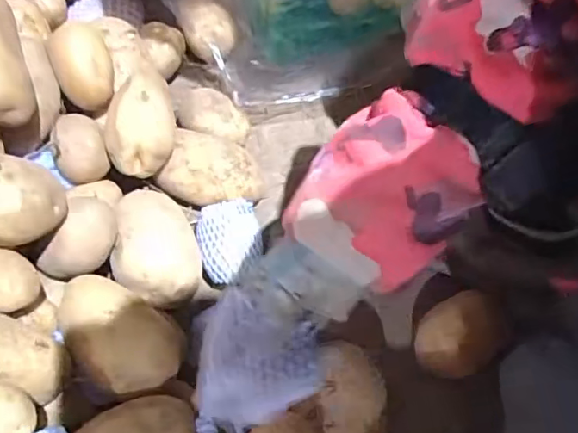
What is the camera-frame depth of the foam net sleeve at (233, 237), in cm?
58.6
